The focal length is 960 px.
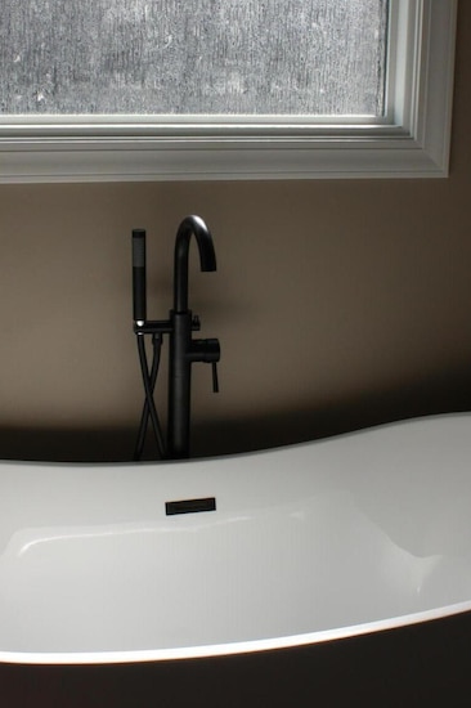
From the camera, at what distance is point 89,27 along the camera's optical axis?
6.67 feet

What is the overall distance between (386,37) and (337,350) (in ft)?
2.43

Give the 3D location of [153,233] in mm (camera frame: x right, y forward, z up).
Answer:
(-177, 2081, 262)

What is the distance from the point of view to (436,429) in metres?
2.13

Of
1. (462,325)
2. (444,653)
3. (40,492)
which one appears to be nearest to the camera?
(444,653)

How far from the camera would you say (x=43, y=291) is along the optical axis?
80.7 inches

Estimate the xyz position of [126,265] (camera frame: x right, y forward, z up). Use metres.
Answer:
(-0.24, 2.08, 0.19)

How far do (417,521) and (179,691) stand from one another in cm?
95

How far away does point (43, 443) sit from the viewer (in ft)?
7.01

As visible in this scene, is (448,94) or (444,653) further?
(448,94)

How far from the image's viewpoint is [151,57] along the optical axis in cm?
208

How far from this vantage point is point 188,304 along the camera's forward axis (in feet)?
6.86

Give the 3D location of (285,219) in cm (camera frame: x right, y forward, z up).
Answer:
(11, 215, 30)

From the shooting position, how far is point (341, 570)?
6.93 feet

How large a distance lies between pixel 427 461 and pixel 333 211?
59 cm

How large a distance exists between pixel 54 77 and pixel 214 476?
92 cm

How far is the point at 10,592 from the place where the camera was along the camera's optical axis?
6.40ft

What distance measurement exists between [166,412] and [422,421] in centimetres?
57

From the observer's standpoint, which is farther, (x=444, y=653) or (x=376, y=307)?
(x=376, y=307)

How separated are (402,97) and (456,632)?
4.20ft

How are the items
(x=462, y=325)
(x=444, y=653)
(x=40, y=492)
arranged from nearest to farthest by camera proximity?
1. (x=444, y=653)
2. (x=40, y=492)
3. (x=462, y=325)

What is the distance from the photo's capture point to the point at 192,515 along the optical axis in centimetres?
205
